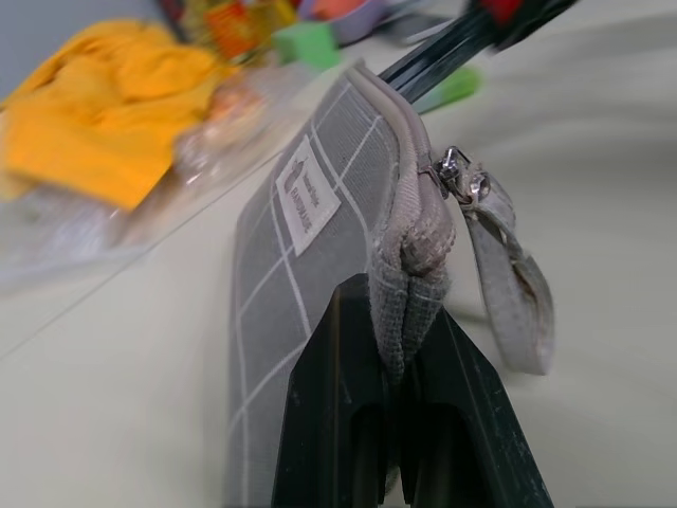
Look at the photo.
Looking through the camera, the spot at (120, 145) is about 34 centimetres away.
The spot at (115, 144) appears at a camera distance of 34 centimetres.
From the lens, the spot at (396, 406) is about 6 centimetres away.
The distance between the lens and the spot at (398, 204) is 7 centimetres.
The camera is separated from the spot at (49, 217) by 31 centimetres.
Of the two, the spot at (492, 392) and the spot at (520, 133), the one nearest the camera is the spot at (492, 392).
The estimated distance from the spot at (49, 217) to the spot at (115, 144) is 8 centimetres.
